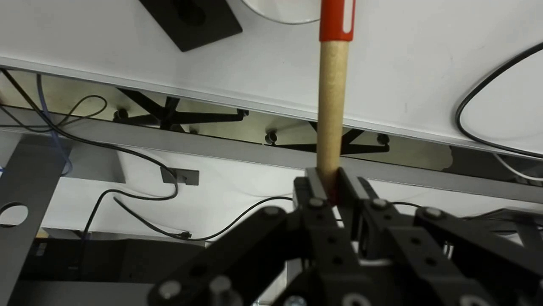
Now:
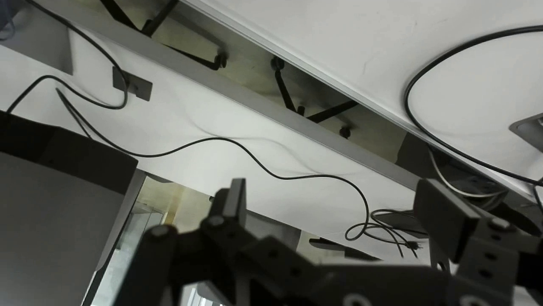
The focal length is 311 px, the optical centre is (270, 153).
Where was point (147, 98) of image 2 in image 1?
[196, 183]
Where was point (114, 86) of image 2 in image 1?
[164, 181]
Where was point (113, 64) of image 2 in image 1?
[160, 165]
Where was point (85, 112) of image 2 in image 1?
[143, 210]
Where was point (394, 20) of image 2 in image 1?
[426, 61]
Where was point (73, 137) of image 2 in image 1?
[144, 244]
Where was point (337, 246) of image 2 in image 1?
hidden
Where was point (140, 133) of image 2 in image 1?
[195, 212]
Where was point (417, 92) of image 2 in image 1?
[467, 112]
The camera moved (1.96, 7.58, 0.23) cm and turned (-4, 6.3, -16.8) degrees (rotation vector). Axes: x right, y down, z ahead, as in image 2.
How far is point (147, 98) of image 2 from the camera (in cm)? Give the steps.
Same point in image 1: (196, 183)
Lens distortion: small
Corrected for the turn = (196, 183) rotated by (4, -6.3, 16.8) degrees = (157, 134)
Disparity in y = 134 - 98 = 36 px
Pixels from centre = 134 - 153 = -19 px
Depth = (focal length · move down - pixels from centre · move ahead) / disparity = (311 · 7.58 - (-19) · 0.23) / 36 = (2357.38 - (-4.37)) / 36 = 2361.75 / 36 = 65.6 cm
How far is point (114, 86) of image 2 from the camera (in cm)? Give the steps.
Same point in image 1: (164, 181)
Lens distortion: small
Corrected for the turn = (164, 181) rotated by (4, -6.3, 16.8) degrees = (124, 122)
Disparity in y = 122 - 86 = 36 px
Pixels from centre = 122 - 153 = -31 px
Depth = (focal length · move down - pixels from centre · move ahead) / disparity = (311 · 7.58 - (-31) · 0.23) / 36 = (2357.38 - (-7.13)) / 36 = 2364.51 / 36 = 65.7 cm
